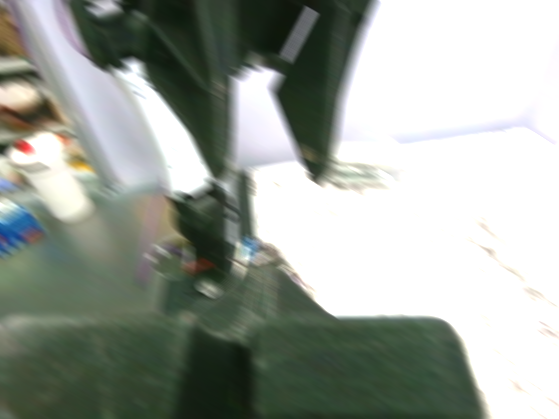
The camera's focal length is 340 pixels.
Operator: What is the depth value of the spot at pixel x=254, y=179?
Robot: Approximately 0.796 m.
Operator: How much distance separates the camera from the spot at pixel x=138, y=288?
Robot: Approximately 0.575 m.
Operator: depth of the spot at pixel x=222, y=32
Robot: Approximately 0.134 m.
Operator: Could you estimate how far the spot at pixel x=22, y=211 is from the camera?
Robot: Approximately 0.669 m.
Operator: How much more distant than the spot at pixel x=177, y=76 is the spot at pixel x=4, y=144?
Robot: Approximately 1.933 m.
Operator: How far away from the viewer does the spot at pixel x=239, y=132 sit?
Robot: Approximately 0.799 m.
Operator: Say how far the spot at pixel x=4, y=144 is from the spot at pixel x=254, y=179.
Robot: Approximately 2.134 m.
